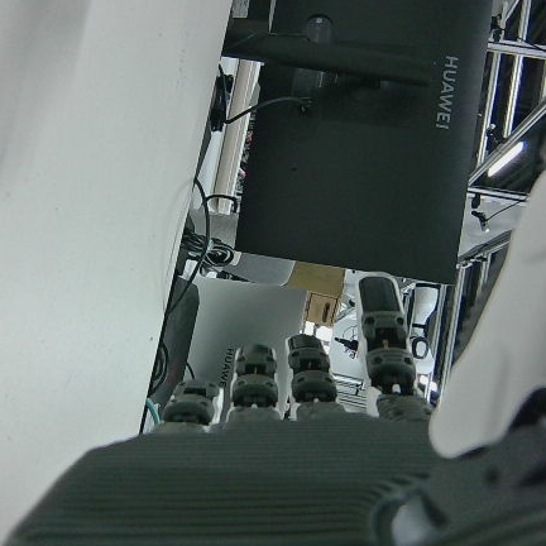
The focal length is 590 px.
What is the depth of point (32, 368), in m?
0.365
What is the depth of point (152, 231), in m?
0.554
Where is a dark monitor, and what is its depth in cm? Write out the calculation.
Pixel: (357, 180)
Edge pixels: (262, 89), (475, 115)
Span in pixels = √((475 - 262)² + (115 - 89)²) = 215 px
Real span ≈ 30.5 cm
Distance from the camera = focal length × real span / span in pixels = 590 × 30.5 / 215 = 83.7 cm
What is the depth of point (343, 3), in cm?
86.4
